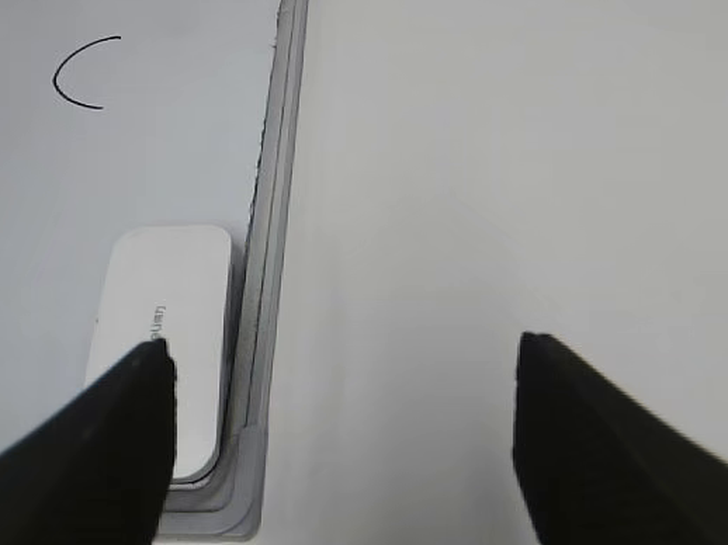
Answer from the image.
Question: depth of the surface at (x=724, y=319)
(1) 4 centimetres
(2) 9 centimetres
(3) 18 centimetres
(4) 36 centimetres
Answer: (4) 36 centimetres

Question: depth of the surface at (x=440, y=537)
(1) 54 centimetres
(2) 18 centimetres
(3) 94 centimetres
(4) 31 centimetres
Answer: (4) 31 centimetres

Question: depth of the surface at (x=76, y=183)
(1) 150 centimetres
(2) 41 centimetres
(3) 22 centimetres
(4) 79 centimetres
Answer: (2) 41 centimetres

Question: depth of the surface at (x=106, y=9)
(1) 51 centimetres
(2) 36 centimetres
(3) 71 centimetres
Answer: (1) 51 centimetres

